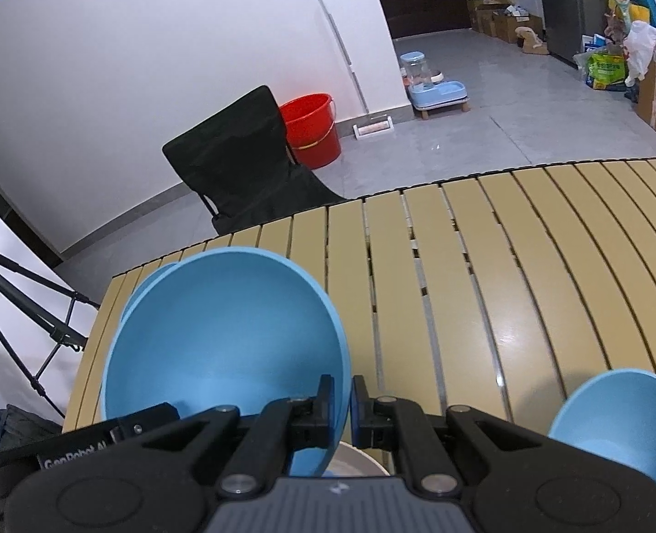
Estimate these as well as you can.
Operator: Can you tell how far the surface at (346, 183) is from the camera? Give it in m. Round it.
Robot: About 1.4 m
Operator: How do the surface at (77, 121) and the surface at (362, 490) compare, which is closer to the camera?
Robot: The surface at (362, 490)
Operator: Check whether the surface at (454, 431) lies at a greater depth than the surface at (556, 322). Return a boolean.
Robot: False
